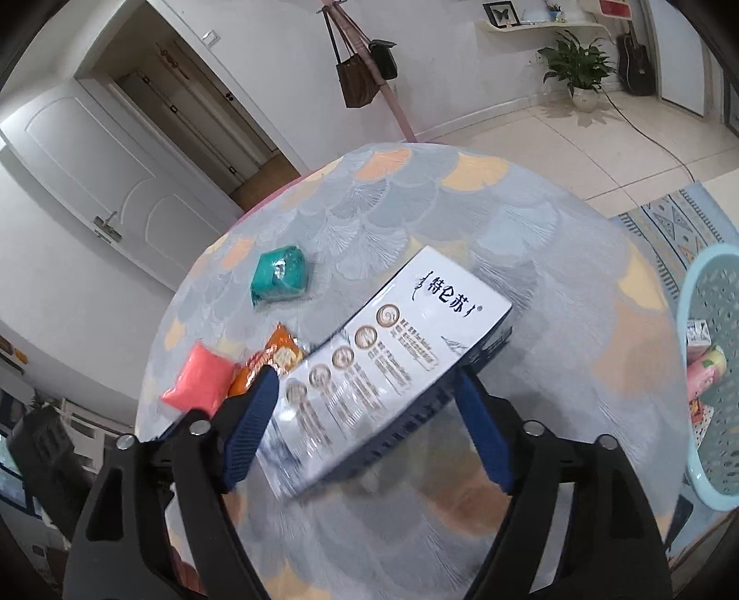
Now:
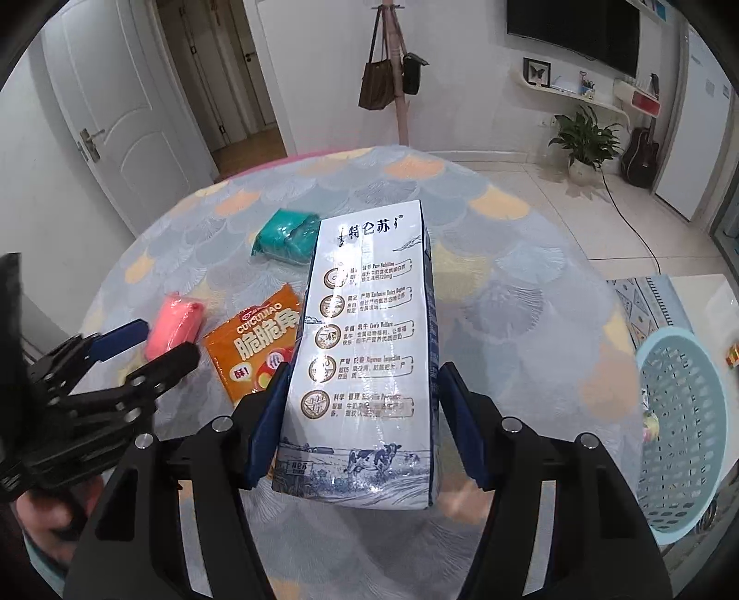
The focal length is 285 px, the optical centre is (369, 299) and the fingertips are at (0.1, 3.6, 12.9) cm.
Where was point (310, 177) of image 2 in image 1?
[291, 208]
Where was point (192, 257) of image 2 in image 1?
[211, 314]
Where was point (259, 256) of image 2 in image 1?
[261, 303]
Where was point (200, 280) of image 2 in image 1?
[221, 334]
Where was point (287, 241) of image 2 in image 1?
[275, 281]
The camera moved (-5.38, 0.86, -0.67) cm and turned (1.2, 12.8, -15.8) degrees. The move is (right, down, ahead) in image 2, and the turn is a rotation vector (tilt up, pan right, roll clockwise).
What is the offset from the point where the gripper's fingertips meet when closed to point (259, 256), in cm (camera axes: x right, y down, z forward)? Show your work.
In image 1: (261, 303)
Lens distortion: small
Without the rotation = (261, 303) rotated by (-1.2, -12.8, 15.8) degrees = (184, 267)
Shift in x = 184 - 259 = -75 px
Pixels from centre = 184 - 369 = -185 px
Depth = (focal length × move right - pixels from centre × move ahead) / shift = (285 × (-5.38) - (-185) × (-0.67)) / (-75) = (-1533.3 - 123.95) / (-75) = -1657.25 / (-75) = 22.1 cm
Right of the camera ≈ -9.0 cm
Down from the camera ≈ -3.5 cm
Offset = (right, down, depth) - fingertips = (-9.0, -3.5, 22.1) - (0.1, 3.6, 12.9) = (-9.1, -7.1, 9.2) cm
Would closing now pinch that exact spot? no
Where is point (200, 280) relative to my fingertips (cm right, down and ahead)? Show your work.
In image 1: (221, 334)
Lens distortion: noticeable, but triangulation still works here
Without the rotation = (221, 334) rotated by (-1.2, -12.8, 15.8) degrees = (122, 288)
Shift in x = 122 - 200 = -78 px
Pixels from centre = 122 - 369 = -247 px
Depth = (focal length × move right - pixels from centre × move ahead) / shift = (285 × (-5.38) - (-247) × (-0.67)) / (-78) = (-1533.3 - 165.49) / (-78) = -1698.79 / (-78) = 21.8 cm
Right of the camera ≈ -14.8 cm
Down from the camera ≈ -1.7 cm
Offset = (right, down, depth) - fingertips = (-14.8, -1.7, 21.8) - (0.1, 3.6, 12.9) = (-14.9, -5.3, 8.9) cm
Would closing now pinch that exact spot? no
